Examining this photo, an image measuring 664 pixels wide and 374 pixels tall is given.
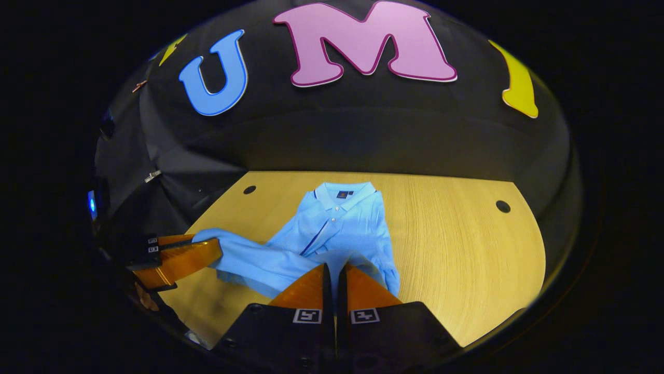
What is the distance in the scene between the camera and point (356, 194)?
44.3 centimetres

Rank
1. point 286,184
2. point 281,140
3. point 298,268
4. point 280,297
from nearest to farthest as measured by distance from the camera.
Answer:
1. point 280,297
2. point 298,268
3. point 281,140
4. point 286,184

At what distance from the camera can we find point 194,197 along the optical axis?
630 millimetres

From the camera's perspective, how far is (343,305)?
0.244 ft

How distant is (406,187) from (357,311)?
0.431 m

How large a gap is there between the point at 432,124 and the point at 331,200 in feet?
1.131

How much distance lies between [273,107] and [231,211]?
0.383 metres

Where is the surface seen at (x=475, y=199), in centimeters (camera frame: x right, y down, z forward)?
(39.3, 2.5, 33.1)

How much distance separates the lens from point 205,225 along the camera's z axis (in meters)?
0.424

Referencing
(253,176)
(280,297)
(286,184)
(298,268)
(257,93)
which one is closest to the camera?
(280,297)

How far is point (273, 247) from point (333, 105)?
388 mm

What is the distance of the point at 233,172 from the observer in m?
0.665

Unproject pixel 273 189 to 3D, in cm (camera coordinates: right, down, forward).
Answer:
(-20.1, -0.7, 53.3)

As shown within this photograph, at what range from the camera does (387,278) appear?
0.240 metres

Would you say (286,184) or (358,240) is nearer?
(358,240)

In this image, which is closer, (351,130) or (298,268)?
(298,268)

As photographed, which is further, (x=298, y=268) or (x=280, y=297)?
(x=298, y=268)

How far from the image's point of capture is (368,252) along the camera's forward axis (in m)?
0.292

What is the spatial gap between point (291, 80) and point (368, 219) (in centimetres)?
40.3

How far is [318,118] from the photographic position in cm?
37.5

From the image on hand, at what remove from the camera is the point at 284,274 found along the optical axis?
15.8 centimetres

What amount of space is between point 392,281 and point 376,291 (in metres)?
0.191

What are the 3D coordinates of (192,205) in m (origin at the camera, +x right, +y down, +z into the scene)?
(-0.725, 0.086, 0.630)
